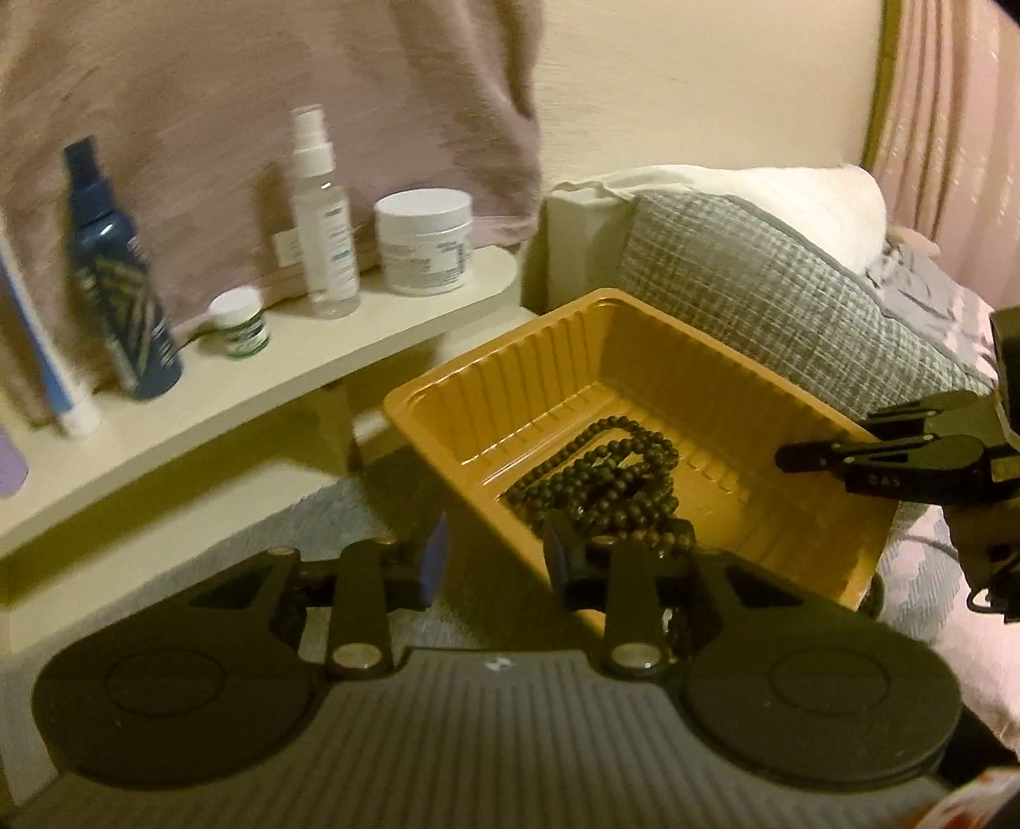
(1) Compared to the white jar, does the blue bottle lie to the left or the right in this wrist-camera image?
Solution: Left.
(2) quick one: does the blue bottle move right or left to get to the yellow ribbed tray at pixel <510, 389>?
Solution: Right.
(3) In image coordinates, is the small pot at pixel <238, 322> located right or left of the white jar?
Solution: Left.
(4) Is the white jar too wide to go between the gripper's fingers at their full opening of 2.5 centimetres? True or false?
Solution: True.
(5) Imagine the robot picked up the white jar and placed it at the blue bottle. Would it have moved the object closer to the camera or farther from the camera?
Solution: Closer.
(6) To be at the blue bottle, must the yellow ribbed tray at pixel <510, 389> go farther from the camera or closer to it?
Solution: Closer.
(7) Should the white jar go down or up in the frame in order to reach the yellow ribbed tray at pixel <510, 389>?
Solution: Down.
